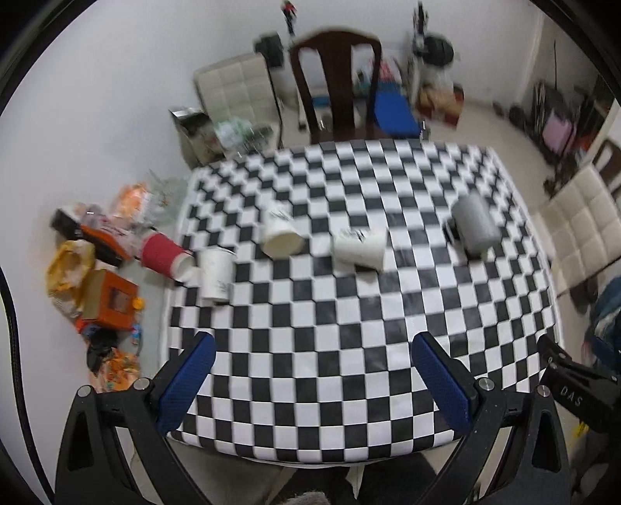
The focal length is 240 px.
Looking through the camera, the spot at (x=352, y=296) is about 39.7 centimetres away.
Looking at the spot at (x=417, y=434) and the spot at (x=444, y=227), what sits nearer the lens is the spot at (x=417, y=434).
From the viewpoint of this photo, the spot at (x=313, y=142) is 104.5 centimetres away.
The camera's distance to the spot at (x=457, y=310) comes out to 36.0 centimetres.
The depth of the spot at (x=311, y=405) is 33.2 centimetres.
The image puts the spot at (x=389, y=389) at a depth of 32.6 centimetres.
